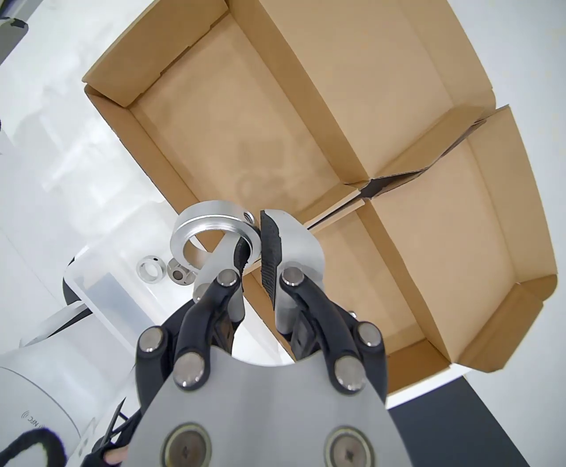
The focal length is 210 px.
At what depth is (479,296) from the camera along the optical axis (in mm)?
318

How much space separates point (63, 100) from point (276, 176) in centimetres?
36.4

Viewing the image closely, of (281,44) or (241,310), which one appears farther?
(281,44)

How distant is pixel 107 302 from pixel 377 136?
1.493 feet

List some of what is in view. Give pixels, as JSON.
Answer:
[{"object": "silver metal ring", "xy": [211, 225]}]

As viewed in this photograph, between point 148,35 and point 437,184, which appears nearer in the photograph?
point 148,35

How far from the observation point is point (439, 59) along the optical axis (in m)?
0.287

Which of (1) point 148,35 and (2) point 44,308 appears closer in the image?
(1) point 148,35

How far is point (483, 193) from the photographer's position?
12.40 inches

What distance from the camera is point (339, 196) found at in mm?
280

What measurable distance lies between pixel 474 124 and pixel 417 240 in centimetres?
16.1

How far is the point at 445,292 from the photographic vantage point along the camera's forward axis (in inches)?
11.66

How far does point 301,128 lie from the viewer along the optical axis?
30.7cm

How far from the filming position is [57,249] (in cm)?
39.8

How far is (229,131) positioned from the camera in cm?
31.3

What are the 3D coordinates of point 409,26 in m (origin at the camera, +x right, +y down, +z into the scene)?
(0.200, -0.282, 0.274)

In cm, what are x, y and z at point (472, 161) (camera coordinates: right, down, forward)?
(31.6, -9.9, 30.7)

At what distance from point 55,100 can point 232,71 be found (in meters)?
0.299
